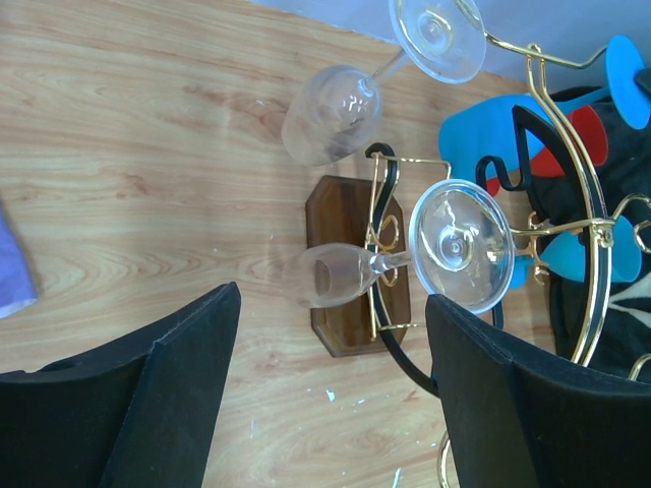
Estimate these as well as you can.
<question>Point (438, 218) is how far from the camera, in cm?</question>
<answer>20.2 cm</answer>
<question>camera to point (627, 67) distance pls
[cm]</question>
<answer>31.2 cm</answer>
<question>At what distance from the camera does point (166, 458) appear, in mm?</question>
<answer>88 mm</answer>
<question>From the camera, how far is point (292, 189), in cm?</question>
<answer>46.8 cm</answer>
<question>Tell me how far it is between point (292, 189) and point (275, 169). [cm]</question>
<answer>3.1 cm</answer>
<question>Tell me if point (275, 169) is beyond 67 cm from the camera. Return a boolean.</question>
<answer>false</answer>
